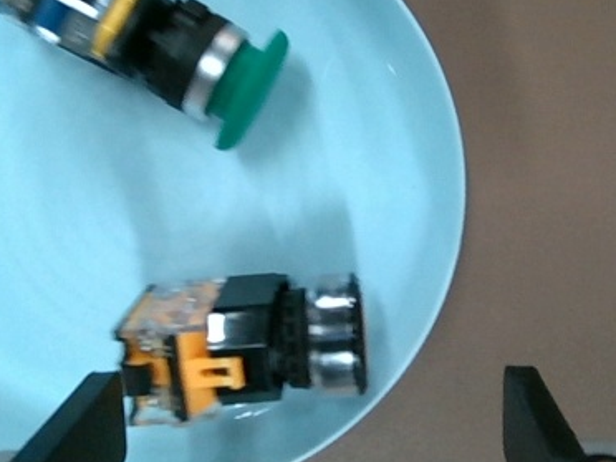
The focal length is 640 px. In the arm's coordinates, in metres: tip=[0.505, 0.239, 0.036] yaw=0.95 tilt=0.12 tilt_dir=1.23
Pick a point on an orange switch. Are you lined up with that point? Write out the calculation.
Orange switch: at (240, 346)
Spot straight below the gripper: (315, 364)
Error right in the image ≈ -0.020 m
Error up in the image ≈ 0.008 m
Image right, in the arm's axes = (cos(yaw), sin(yaw)) = (cos(0.95), sin(0.95)) = (0.582, 0.813)
Image up, in the arm's axes = (-sin(yaw), cos(yaw)) = (-0.813, 0.582)
Move = error right · image right + error up · image up = -0.020 · (0.582, 0.813) + 0.008 · (-0.813, 0.582) = (-0.018, -0.012) m
Target = tip + move = (0.505, 0.239) + (-0.018, -0.012) = (0.487, 0.227) m
Length of the move = √((-0.018)² + (-0.012)²) = 0.022 m
Lined up (within 0.02 m)? 0.022 ≥ 0.02, so no
